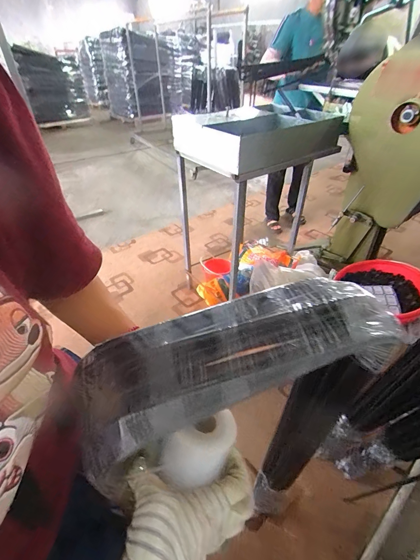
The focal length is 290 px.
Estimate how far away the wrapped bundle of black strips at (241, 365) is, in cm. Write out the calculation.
Opposite edges: (82, 467), (394, 315)
Actual size ≈ 36.2 cm
Size in pixels = √((394 - 82)² + (467 - 315)²) = 347 px
Distance = focal length × actual size / size in pixels = 290 × 36.2 / 347 = 30.3 cm
